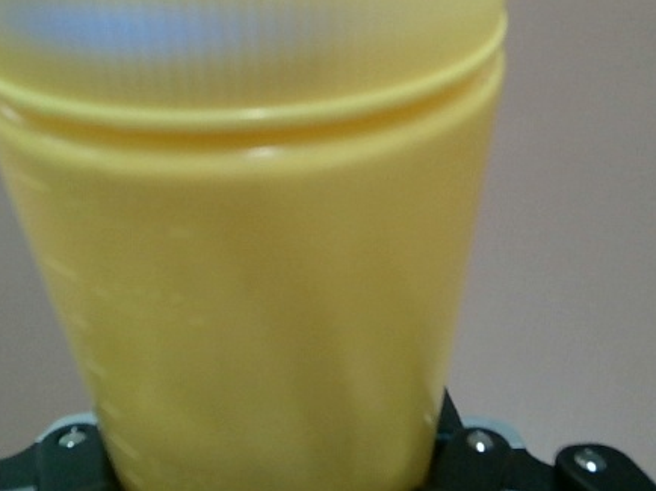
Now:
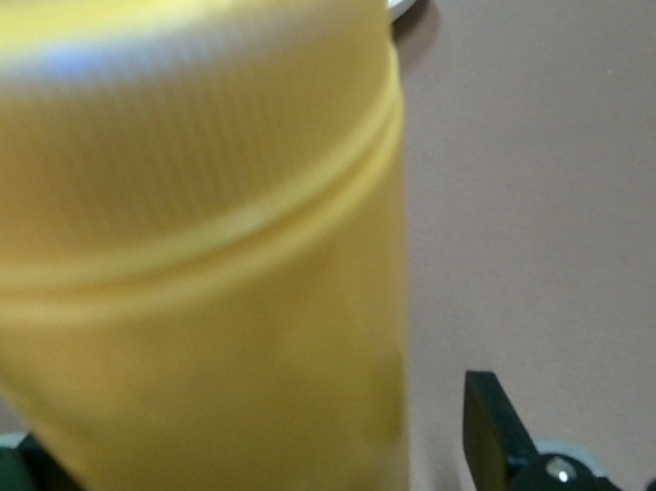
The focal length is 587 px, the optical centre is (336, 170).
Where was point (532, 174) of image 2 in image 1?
hidden
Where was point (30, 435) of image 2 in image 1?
on the gripper
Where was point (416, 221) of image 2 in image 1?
hidden
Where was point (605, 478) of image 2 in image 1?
on the gripper
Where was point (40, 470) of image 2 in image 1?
on the gripper
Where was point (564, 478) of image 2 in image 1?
on the gripper
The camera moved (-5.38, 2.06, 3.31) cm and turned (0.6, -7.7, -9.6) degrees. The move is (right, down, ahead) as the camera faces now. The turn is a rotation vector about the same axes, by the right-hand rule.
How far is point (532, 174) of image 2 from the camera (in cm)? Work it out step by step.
In image 1: hidden, so can't triangulate
Depth ≈ 24.9 cm
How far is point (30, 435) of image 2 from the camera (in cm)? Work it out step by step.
In image 1: it moves with the camera, so can't triangulate
Depth ≈ 11.6 cm
